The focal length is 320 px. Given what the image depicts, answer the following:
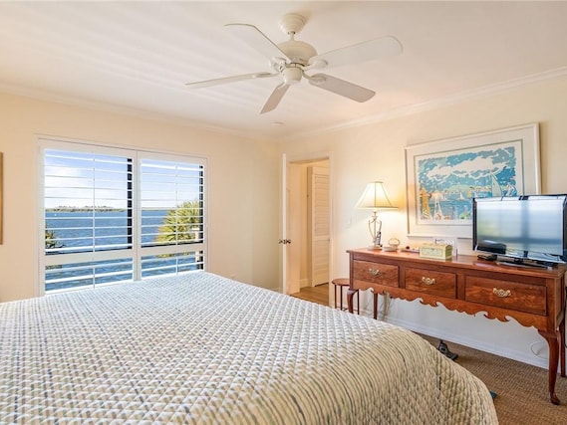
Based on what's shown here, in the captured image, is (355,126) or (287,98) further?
(355,126)

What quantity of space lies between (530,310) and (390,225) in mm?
1580

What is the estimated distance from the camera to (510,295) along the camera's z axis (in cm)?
228

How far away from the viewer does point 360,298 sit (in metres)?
3.89

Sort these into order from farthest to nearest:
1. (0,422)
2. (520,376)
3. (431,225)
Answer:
(431,225) > (520,376) > (0,422)

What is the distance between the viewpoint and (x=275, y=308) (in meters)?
1.69

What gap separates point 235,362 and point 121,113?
3.29 metres

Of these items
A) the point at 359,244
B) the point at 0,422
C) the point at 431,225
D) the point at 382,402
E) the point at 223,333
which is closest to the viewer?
the point at 0,422

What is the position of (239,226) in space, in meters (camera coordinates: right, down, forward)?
(-0.62, 0.20, 4.52)

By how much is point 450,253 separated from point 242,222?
8.87 feet

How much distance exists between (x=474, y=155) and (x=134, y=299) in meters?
3.01

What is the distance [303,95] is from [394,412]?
266 centimetres

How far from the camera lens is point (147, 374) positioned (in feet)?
3.32

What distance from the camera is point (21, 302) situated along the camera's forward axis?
1.83 metres

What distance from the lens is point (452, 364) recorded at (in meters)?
1.43

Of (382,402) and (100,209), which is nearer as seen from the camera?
(382,402)

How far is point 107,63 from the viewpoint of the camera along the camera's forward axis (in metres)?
2.40

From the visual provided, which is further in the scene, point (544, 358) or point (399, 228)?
point (399, 228)

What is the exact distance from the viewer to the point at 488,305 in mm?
2379

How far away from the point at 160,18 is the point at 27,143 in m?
2.03

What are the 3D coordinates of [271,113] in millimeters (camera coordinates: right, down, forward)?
(-137, -1130, 3683)

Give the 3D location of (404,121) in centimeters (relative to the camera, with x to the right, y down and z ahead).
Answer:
(131, -98, 348)

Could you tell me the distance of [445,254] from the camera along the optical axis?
8.92 feet
